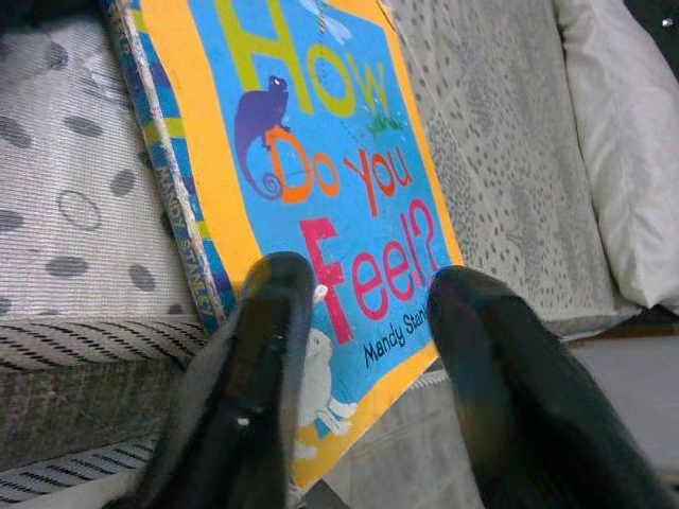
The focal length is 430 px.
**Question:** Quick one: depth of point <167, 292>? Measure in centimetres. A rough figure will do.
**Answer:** It's roughly 11 centimetres from the lens.

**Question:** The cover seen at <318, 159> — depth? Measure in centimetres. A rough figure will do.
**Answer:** Around 15 centimetres.

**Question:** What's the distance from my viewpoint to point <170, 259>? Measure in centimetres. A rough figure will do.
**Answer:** 11 centimetres or so.

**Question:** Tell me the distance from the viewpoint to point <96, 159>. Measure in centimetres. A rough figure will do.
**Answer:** Depth: 10 centimetres.

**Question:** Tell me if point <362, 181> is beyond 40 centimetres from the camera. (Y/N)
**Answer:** N

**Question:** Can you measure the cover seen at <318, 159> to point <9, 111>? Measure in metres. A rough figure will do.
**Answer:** That's roughly 0.09 metres.

